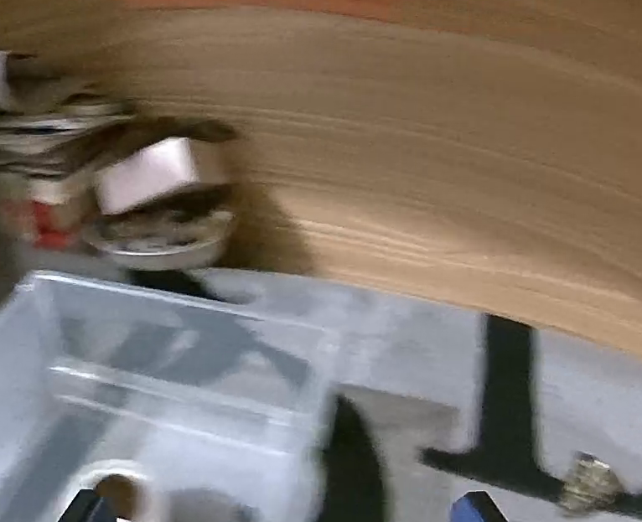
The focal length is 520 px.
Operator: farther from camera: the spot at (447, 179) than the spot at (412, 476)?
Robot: yes
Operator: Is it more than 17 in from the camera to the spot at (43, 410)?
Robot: no
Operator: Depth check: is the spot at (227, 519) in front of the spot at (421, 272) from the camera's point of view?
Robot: yes
